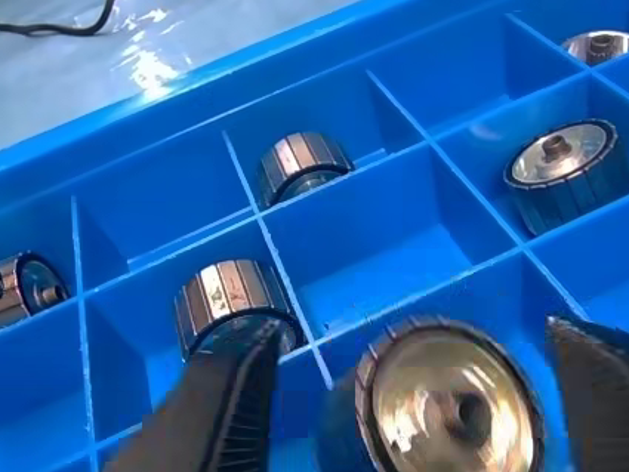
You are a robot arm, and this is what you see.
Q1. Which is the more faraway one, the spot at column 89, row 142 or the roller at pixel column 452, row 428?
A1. spot at column 89, row 142

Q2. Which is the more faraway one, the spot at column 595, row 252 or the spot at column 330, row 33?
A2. spot at column 330, row 33

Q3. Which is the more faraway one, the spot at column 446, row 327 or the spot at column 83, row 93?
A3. spot at column 83, row 93

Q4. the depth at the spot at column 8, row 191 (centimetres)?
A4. 18.5

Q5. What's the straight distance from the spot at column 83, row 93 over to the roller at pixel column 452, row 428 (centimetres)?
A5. 32.5

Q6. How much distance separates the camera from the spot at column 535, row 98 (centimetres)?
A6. 17.8

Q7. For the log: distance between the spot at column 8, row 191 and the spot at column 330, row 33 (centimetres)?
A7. 11.2

